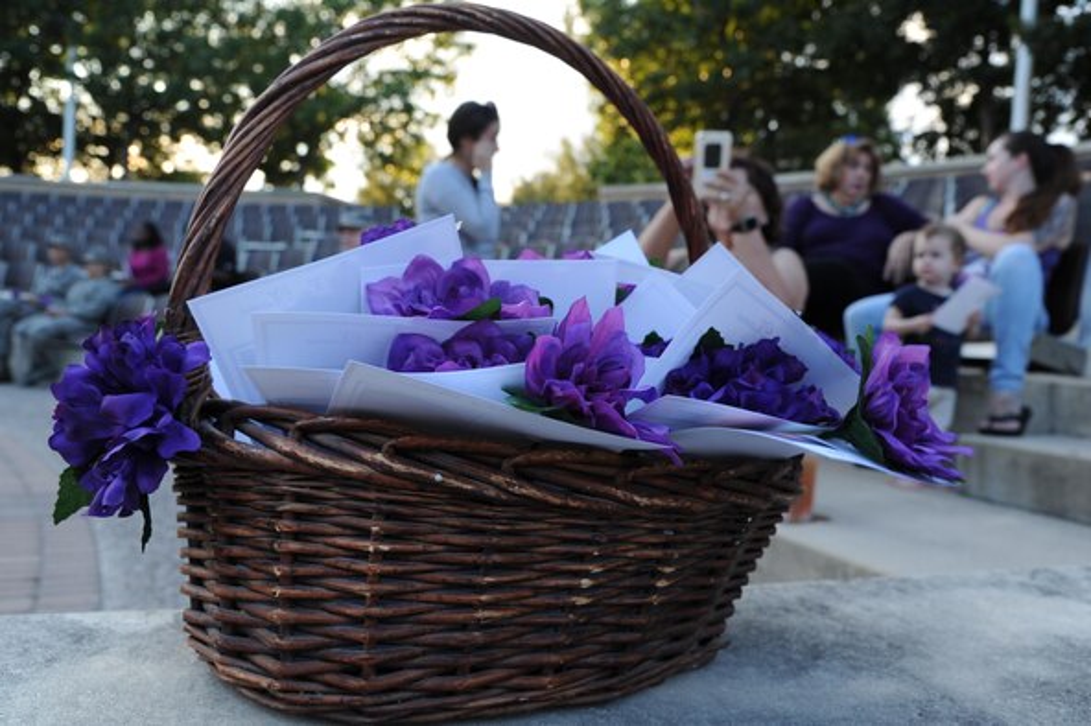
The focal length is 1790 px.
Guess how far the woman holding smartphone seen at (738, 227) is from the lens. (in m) 4.204m.
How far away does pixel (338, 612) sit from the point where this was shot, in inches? 84.3in.
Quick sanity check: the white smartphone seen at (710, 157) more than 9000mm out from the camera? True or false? False.
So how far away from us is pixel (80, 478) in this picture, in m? 2.153m.
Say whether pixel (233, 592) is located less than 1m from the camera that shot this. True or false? False.
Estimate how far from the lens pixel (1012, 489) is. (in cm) 459.7cm.
